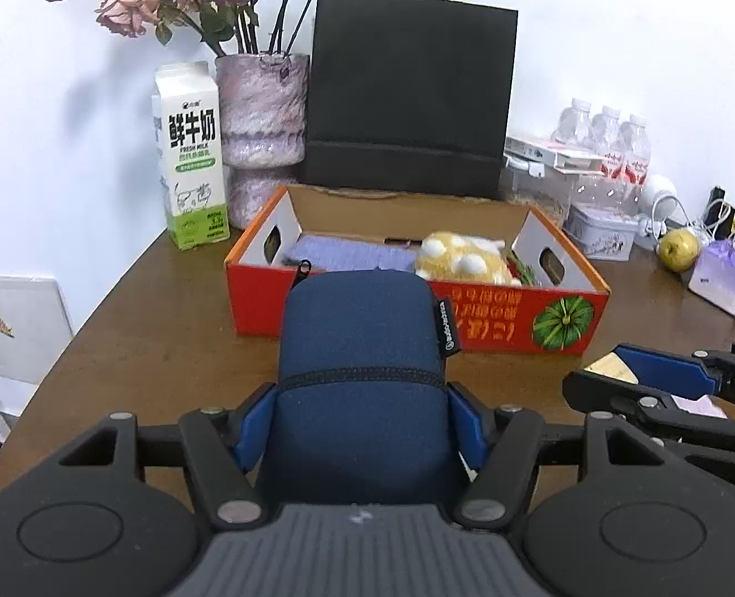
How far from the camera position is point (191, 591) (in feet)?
0.131

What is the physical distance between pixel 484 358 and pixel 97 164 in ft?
2.231

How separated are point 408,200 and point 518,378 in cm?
27.4

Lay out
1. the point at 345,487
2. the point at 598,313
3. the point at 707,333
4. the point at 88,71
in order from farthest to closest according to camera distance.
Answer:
1. the point at 88,71
2. the point at 707,333
3. the point at 598,313
4. the point at 345,487

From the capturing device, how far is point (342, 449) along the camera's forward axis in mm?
119

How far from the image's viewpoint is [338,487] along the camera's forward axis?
4.44 inches

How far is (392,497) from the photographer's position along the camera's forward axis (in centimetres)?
11.1

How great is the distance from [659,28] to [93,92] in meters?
0.983

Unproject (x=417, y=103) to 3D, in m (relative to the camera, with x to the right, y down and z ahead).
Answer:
(0.062, -0.239, 0.471)

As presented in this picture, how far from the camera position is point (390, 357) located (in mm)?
140

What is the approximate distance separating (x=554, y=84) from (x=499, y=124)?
7.65 inches

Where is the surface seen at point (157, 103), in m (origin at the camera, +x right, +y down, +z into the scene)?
(-0.247, -0.229, 0.406)

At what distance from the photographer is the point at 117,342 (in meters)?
0.329

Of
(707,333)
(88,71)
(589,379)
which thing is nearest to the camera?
(589,379)

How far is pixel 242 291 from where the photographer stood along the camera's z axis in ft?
1.071

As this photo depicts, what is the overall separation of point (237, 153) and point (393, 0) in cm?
27.2

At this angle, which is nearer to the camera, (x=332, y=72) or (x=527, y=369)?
(x=527, y=369)

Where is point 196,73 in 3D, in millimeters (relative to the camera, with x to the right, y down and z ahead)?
(-208, -273, 421)

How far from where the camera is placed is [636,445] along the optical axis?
0.076 meters

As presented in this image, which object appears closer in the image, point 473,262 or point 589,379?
point 589,379

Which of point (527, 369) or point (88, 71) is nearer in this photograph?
point (527, 369)

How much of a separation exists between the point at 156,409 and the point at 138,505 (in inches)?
9.84

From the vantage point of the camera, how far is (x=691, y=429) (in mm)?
102
